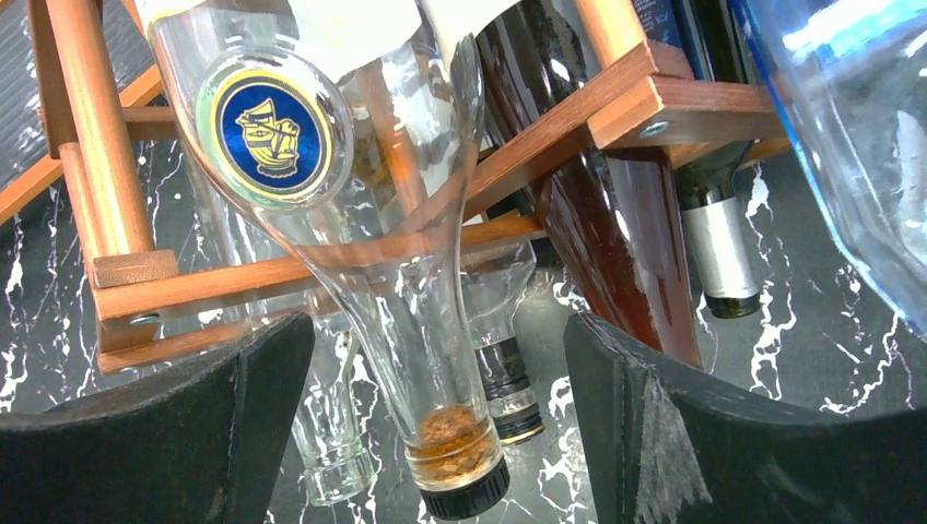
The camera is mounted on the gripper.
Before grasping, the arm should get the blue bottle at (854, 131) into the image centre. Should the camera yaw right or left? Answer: right
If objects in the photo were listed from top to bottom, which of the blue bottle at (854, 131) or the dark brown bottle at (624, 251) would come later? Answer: the dark brown bottle
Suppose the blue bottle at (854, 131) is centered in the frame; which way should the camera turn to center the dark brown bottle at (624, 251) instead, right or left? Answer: left
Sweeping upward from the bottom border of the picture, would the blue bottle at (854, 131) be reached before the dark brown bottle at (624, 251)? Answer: no
